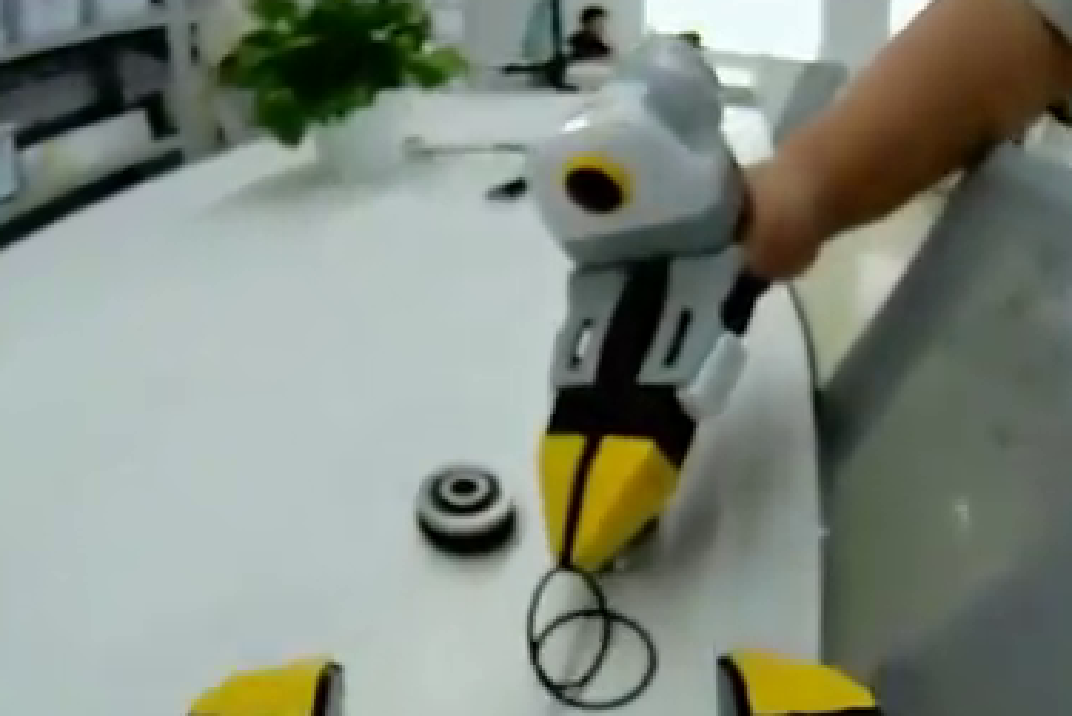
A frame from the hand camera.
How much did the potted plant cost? Can't tell from the photo
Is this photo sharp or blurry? The photo is blurry, with soft edges and little fine detail.
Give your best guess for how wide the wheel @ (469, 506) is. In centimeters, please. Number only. 4.1
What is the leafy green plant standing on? The white table
